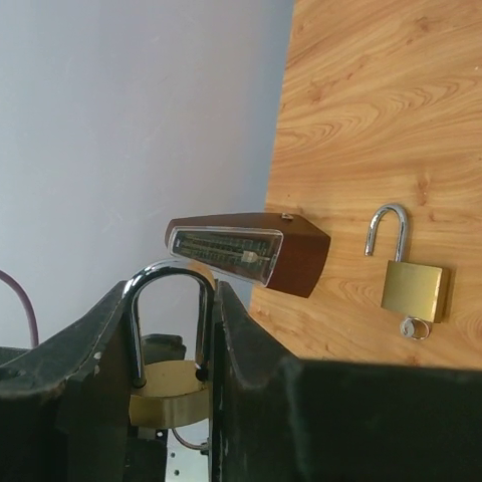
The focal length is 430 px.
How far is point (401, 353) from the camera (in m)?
0.430
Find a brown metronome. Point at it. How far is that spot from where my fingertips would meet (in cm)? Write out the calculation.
Where the fingertips would meet: pixel (166, 290), depth ≈ 14.9 cm
Brown metronome: pixel (266, 248), depth ≈ 55.2 cm
Forward = object depth - fingertip depth = 55.2 - 14.9 = 40.3 cm
Right of the fingertips ≈ 11.2 cm
Down from the fingertips ≈ -0.5 cm
Straight-line distance = √(forward² + right² + down²) = √(40.3² + 11.2² + (-0.5)²) = 41.8 cm
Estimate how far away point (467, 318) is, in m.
0.368
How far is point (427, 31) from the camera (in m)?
0.447
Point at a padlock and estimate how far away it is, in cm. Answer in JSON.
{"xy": [417, 281], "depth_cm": 40.4}
